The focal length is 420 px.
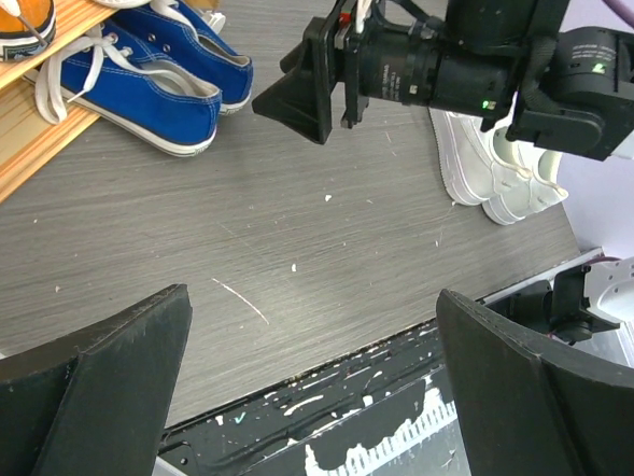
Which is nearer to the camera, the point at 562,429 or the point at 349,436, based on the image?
the point at 562,429

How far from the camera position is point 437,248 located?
0.610 m

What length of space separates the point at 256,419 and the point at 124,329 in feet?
1.210

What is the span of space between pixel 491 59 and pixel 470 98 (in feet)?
0.091

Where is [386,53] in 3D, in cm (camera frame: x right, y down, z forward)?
(5.1, -13.3, 30.5)

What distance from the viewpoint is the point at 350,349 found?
501 millimetres

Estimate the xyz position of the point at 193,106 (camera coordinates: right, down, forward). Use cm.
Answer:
(-11.8, -12.6, 40.3)

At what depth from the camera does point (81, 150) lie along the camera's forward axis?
41.6 centimetres

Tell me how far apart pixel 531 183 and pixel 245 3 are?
0.466 metres

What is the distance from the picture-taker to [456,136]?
0.636 metres

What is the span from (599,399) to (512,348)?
2.8 cm

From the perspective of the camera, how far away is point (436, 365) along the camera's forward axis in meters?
0.554

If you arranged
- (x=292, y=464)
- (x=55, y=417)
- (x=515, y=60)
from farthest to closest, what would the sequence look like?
(x=292, y=464) → (x=515, y=60) → (x=55, y=417)

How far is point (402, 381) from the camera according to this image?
52.3 cm

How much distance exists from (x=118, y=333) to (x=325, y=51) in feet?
0.824

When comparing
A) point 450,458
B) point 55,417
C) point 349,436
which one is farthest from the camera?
point 450,458

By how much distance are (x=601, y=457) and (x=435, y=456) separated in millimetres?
521

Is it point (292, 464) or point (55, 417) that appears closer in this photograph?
point (55, 417)

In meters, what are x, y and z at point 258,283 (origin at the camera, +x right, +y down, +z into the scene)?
(-0.065, 0.051, 0.469)

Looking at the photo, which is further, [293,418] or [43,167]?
[293,418]

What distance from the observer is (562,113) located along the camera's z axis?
0.272 m

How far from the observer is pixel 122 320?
0.106 m

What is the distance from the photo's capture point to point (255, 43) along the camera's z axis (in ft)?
1.805
